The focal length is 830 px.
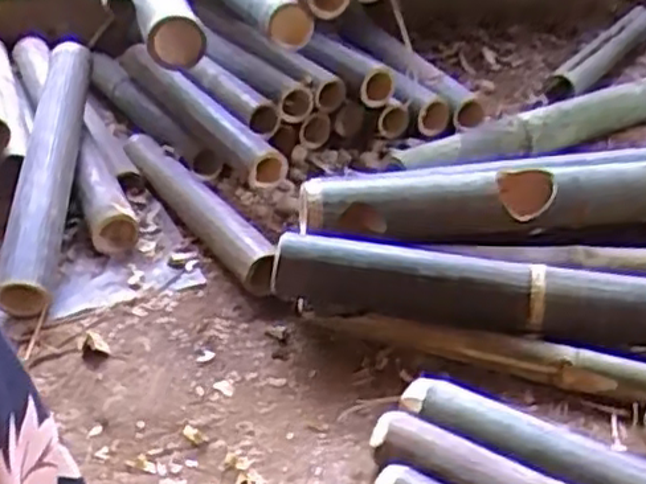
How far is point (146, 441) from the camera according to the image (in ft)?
2.648

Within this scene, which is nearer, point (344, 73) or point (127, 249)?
point (127, 249)

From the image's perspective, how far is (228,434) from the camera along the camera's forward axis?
0.812m

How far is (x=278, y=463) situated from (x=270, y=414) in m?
0.074

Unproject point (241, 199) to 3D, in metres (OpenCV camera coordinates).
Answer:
(-0.119, -0.063, 1.205)

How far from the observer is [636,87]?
138.4 centimetres

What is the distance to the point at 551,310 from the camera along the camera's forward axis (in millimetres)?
841

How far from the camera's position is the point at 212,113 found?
1167 mm

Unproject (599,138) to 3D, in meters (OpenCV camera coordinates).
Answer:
(0.455, -0.171, 1.368)

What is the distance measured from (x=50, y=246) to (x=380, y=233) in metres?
0.395

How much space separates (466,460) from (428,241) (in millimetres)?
293

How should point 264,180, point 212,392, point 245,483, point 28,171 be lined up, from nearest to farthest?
1. point 245,483
2. point 212,392
3. point 28,171
4. point 264,180

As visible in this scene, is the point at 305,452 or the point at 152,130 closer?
the point at 305,452

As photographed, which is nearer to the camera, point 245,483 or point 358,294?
point 245,483

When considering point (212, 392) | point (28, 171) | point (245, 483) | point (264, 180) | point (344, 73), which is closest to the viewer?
point (245, 483)

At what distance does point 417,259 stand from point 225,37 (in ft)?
2.344

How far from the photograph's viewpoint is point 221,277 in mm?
1022

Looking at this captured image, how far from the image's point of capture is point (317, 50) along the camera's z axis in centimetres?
135.1

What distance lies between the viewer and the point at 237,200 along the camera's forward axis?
121.8 cm

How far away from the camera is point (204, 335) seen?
93.1 cm

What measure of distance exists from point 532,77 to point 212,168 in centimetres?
68.0

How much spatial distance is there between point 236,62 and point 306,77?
0.750ft

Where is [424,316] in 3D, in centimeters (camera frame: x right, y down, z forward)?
(10.8, 8.0, 88.8)
